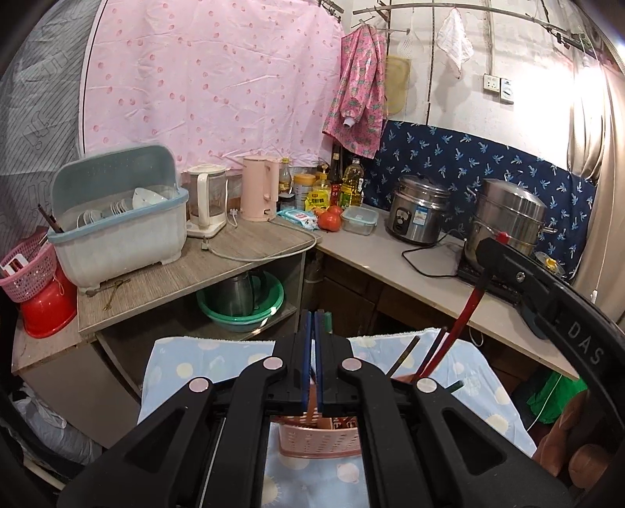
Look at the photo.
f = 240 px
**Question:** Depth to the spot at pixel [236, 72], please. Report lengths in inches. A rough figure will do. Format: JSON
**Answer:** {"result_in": 27}

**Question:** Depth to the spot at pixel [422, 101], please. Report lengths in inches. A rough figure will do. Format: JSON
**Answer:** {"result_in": 40}

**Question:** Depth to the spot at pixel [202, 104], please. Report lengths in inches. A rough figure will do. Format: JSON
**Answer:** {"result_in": 26}

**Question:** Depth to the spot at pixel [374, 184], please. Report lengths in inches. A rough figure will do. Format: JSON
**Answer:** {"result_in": 52}

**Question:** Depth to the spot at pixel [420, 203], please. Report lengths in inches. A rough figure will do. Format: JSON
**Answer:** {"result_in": 34}

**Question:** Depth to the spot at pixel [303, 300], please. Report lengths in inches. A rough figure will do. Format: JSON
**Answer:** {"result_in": 44}

